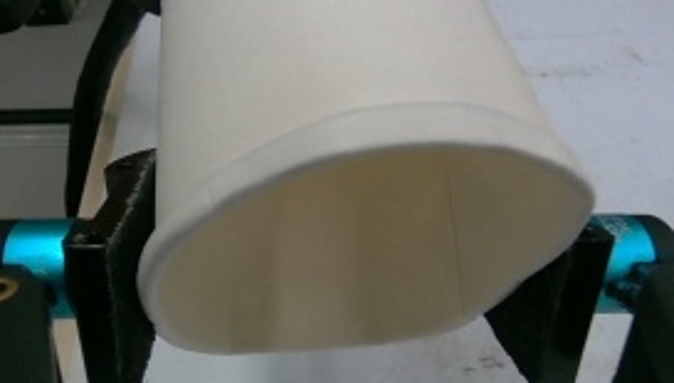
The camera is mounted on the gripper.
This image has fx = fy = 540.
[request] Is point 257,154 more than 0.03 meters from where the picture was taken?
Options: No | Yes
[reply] Yes
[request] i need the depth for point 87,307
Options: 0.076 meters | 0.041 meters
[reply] 0.076 meters
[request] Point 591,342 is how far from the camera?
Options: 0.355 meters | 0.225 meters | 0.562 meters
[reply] 0.225 meters
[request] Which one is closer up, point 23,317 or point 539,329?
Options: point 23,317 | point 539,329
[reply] point 23,317
